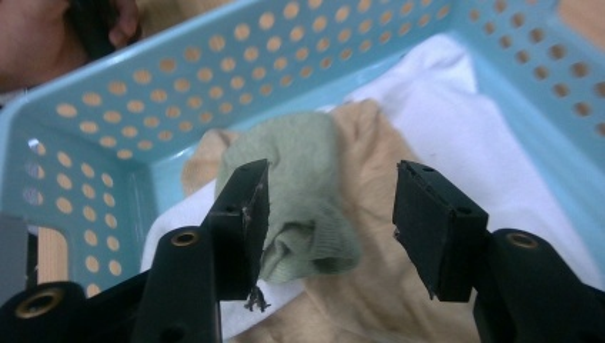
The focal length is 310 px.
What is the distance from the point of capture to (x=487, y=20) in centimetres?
19.9

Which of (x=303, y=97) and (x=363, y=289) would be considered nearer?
(x=363, y=289)

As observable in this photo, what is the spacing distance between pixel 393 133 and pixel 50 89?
18.1 centimetres

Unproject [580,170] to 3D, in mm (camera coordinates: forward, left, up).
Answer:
(173, -156, 0)

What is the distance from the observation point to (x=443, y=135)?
0.180m

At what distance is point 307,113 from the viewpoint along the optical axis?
0.526 ft

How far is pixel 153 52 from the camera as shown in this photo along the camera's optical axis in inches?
6.34

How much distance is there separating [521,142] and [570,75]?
0.136 ft

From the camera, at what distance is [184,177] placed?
206mm

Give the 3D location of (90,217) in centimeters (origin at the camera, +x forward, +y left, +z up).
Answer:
(17.3, 11.9, -2.6)

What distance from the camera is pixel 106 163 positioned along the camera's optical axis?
0.665ft

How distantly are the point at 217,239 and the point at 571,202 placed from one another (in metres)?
0.191

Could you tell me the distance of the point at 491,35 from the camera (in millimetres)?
200

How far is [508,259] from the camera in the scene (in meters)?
0.062

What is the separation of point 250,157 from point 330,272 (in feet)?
0.232

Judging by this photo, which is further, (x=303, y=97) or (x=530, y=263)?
(x=303, y=97)

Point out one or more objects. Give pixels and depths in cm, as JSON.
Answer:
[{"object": "green sock", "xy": [300, 193], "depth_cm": 13.8}]
